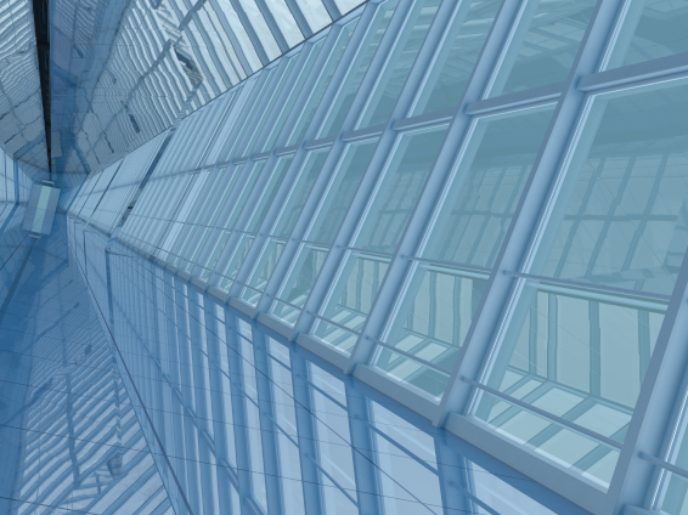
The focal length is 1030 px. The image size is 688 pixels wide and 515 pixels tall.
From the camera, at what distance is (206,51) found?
20.2 metres

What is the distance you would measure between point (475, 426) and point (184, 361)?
193 centimetres

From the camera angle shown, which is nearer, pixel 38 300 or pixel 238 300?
pixel 38 300

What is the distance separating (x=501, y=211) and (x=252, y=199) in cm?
1580

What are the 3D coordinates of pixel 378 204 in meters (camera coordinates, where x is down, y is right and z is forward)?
(-1.24, 0.85, 26.35)

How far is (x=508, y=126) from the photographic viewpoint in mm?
32487

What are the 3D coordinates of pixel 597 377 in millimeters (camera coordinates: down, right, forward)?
(3271, 7680, 36014)

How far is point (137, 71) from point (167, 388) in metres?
18.2

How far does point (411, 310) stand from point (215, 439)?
890 inches

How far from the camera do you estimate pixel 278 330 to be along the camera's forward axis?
456 inches

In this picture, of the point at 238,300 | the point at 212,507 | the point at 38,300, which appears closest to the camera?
the point at 212,507

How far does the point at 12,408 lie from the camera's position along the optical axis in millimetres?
4494

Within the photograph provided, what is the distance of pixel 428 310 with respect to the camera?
28089mm

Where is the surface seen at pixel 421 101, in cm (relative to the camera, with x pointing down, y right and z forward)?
(-412, 220, 2924)

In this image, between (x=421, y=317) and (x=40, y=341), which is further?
(x=421, y=317)

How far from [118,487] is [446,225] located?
25390 millimetres

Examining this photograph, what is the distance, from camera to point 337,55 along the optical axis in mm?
30100

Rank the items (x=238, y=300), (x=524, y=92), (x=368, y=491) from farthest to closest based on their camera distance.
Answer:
1. (x=238, y=300)
2. (x=524, y=92)
3. (x=368, y=491)

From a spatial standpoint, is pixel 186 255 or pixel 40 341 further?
pixel 186 255

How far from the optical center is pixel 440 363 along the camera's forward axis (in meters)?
29.2

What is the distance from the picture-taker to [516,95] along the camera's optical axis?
813 cm

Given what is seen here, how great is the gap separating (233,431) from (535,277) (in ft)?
7.46

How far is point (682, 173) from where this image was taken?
130 ft
